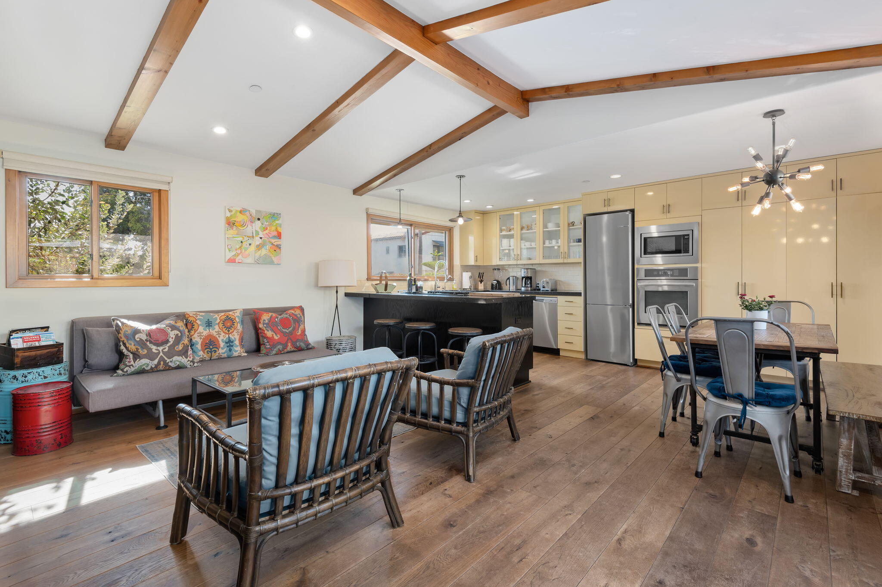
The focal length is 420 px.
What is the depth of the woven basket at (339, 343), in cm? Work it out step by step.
Opposite edges: (325, 344), (356, 344)
True span ≈ 37.6 cm
Span in pixels = 356 - 325 = 31 px
Depth = focal length × true span / span in pixels = 420 × 37.6 / 31 = 509.4 cm
